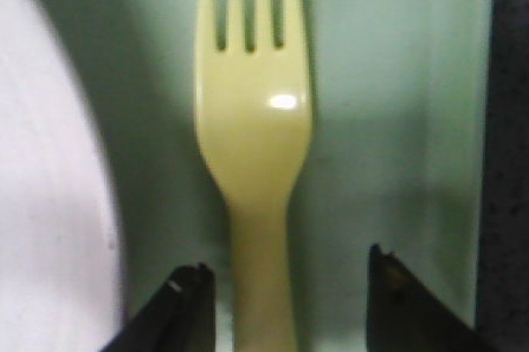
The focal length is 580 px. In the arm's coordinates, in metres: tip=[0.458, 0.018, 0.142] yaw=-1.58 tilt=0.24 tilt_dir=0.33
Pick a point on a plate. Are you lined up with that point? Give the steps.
Plate: pixel (11, 261)
Where the gripper would land: (298, 270)
Error right in the picture ≈ -0.069 m
Error up in the picture ≈ 0.002 m
Picture right, in the arm's axes = (cos(yaw), sin(yaw)) = (cos(-1.58), sin(-1.58)) = (-0.009, -1.000)
Picture up, in the arm's axes = (-sin(yaw), cos(yaw)) = (1.000, -0.009)
Move = error right × picture right + error up × picture up = -0.069 × (-0.009, -1.000) + 0.002 × (1.000, -0.009) = (0.003, 0.069) m
Goal = tip + move = (0.458, 0.018) + (0.003, 0.069) = (0.461, 0.087) m
Length of the move = √(0.003² + 0.069²) = 0.069 m
Lined up (within 0.02 m)? 0.069 ≥ 0.02, so no
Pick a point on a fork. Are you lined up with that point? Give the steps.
Fork: pixel (252, 108)
Where the gripper would land: (298, 270)
Error right in the picture ≈ -0.009 m
Error up in the picture ≈ 0.039 m
Picture right, in the arm's axes = (cos(yaw), sin(yaw)) = (cos(-1.58), sin(-1.58)) = (-0.009, -1.000)
Picture up, in the arm's axes = (-sin(yaw), cos(yaw)) = (1.000, -0.009)
Move = error right × picture right + error up × picture up = -0.009 × (-0.009, -1.000) + 0.039 × (1.000, -0.009) = (0.039, 0.009) m
Goal = tip + move = (0.458, 0.018) + (0.039, 0.009) = (0.497, 0.027) m
Length of the move = √(0.039² + 0.009²) = 0.040 m
Lined up (within 0.02 m)? 0.040 ≥ 0.02, so no
